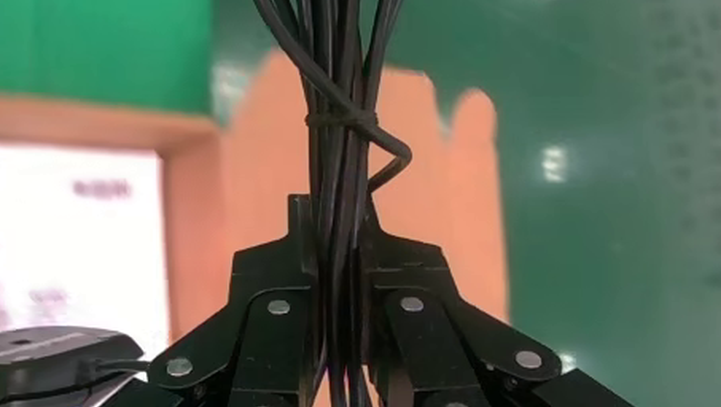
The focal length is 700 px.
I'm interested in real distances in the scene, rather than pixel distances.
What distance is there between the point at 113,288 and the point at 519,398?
30.2 cm

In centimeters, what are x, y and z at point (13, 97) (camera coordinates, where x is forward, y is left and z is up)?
(31.1, 16.3, 5.0)

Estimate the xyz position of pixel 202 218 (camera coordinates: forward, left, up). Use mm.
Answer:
(383, 89, -9)

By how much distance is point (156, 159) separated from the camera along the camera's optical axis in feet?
1.294

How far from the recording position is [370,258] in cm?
13.1

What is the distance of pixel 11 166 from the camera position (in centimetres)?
33.1

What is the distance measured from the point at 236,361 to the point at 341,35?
0.061 metres

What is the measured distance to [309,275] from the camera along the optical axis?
0.410 feet

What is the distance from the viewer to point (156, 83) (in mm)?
408

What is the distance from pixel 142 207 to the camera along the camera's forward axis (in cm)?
38.1

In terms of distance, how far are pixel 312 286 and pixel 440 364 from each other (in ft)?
0.100

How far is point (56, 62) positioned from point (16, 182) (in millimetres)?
73

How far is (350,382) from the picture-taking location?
138mm

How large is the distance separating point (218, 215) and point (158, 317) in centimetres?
6.6

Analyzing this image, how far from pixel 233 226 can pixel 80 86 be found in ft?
0.376

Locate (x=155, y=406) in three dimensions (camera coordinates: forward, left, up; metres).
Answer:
(0.091, 0.028, -0.027)

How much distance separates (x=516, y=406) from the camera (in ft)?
0.329

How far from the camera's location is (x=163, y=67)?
413 mm
